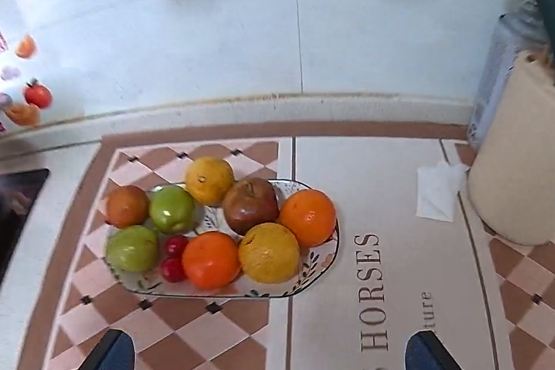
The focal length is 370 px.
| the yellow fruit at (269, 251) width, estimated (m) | 0.06 |
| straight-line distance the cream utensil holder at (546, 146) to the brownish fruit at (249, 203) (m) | 0.32 |
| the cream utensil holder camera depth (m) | 0.29 |
